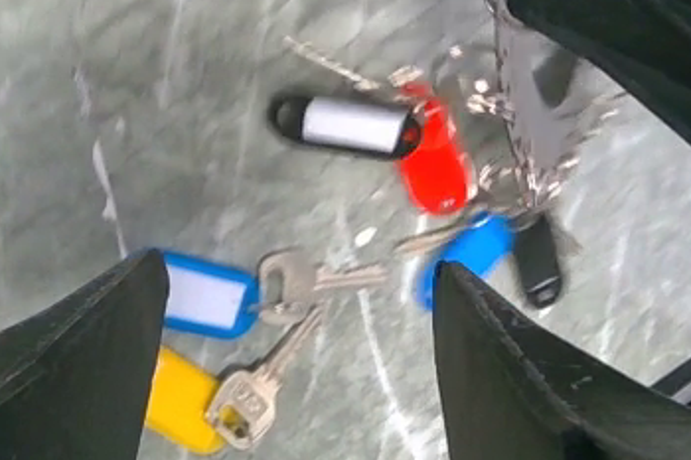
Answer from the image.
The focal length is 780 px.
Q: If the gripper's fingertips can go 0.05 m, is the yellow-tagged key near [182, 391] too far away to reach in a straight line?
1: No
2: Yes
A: 2
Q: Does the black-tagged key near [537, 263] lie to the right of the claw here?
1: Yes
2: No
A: 1
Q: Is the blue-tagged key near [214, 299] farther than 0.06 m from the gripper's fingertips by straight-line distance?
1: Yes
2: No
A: 1
